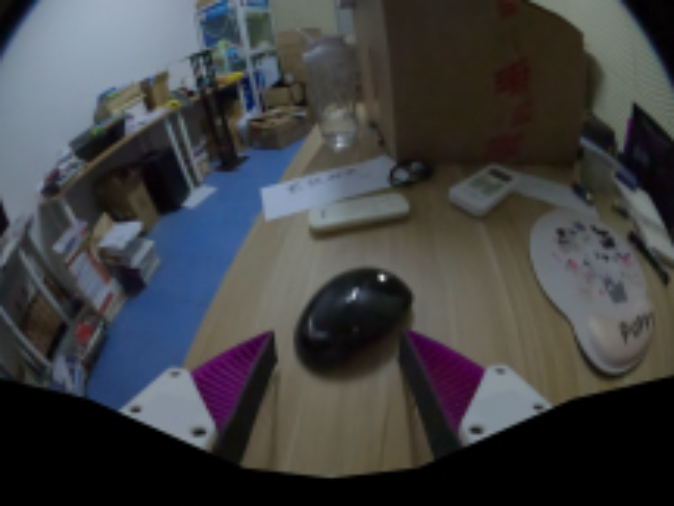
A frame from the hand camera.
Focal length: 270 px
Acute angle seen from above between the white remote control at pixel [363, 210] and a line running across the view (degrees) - 8 degrees
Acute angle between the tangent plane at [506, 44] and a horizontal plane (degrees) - 90 degrees
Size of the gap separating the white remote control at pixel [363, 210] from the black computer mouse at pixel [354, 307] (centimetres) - 9.4 cm
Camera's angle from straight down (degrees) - 46 degrees
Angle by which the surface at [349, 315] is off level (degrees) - 19 degrees
